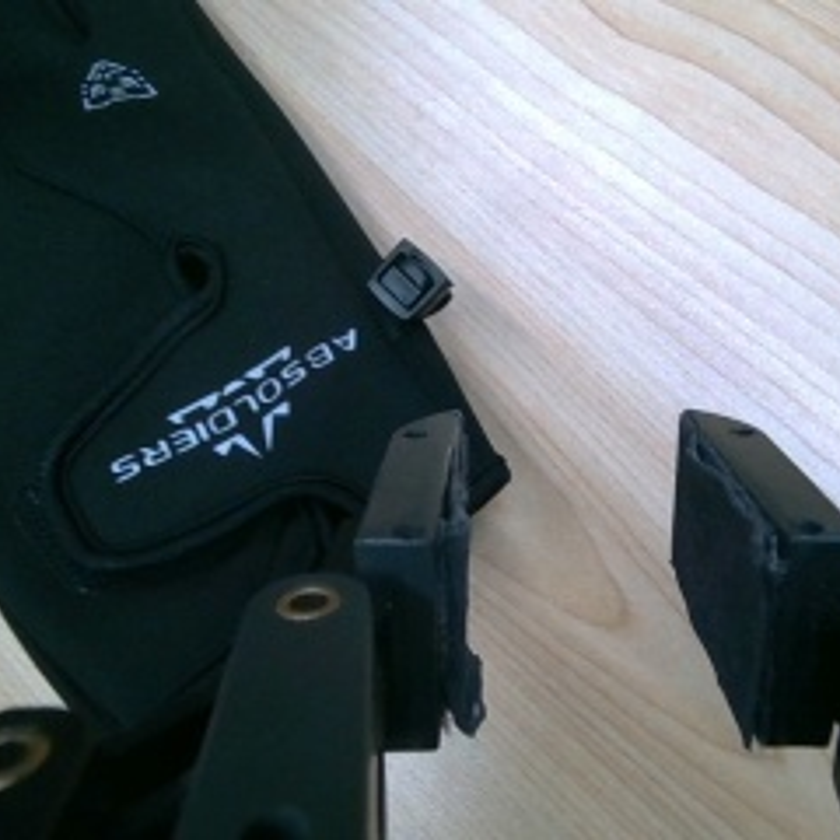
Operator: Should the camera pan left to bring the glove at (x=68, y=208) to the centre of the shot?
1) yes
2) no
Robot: 1) yes
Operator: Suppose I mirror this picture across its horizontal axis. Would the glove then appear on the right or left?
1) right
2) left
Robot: 2) left
